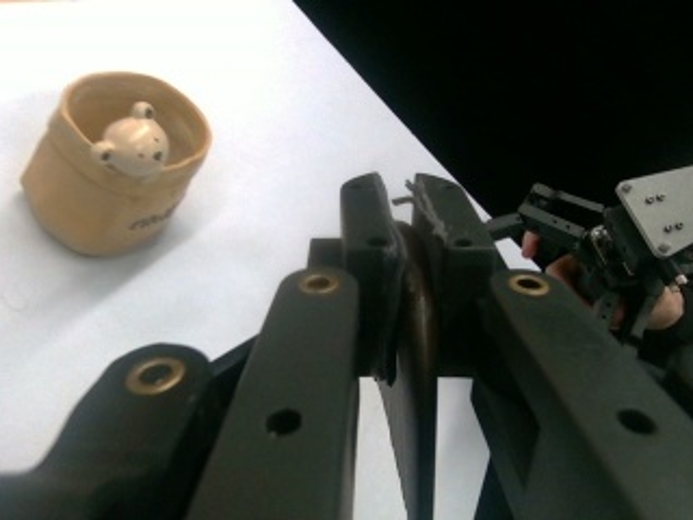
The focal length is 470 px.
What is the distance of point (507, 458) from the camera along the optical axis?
0.074m

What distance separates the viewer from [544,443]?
0.061m

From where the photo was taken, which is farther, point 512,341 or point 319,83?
point 319,83

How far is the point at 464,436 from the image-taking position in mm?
384

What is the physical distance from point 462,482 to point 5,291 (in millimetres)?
326

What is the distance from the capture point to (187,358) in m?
0.067

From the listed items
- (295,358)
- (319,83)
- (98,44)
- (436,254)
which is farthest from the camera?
(319,83)

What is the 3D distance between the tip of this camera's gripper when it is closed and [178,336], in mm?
215

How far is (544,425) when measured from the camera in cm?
6.1

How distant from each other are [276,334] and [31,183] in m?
0.249

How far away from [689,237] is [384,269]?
280 millimetres

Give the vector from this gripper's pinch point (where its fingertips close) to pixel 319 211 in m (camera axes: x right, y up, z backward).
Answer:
(-0.033, 0.039, -0.313)

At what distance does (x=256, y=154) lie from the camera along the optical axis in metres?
0.410

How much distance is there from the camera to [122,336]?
0.268m

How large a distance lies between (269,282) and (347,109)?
0.274m

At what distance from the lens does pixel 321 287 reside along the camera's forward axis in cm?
8.5

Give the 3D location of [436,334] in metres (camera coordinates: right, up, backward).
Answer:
(0.017, -0.014, -0.088)

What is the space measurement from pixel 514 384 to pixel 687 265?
0.997 feet

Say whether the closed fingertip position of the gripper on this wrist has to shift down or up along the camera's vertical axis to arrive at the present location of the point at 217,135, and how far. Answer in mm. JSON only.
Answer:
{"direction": "up", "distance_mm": 99}

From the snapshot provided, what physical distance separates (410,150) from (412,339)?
51.7cm

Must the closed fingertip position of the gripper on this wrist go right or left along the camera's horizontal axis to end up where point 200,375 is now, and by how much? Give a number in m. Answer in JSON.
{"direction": "left", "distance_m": 0.029}

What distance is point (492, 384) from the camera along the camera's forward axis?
0.082 meters

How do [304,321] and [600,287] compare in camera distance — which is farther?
[600,287]

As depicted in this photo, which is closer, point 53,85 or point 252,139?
point 53,85

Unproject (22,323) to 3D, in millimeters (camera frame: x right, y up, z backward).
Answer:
(-163, -32, -242)

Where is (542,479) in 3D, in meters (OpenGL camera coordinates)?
(0.027, -0.030, -0.062)

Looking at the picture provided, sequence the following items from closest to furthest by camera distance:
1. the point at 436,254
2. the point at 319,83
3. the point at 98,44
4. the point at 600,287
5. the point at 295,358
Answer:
the point at 295,358 → the point at 436,254 → the point at 600,287 → the point at 98,44 → the point at 319,83
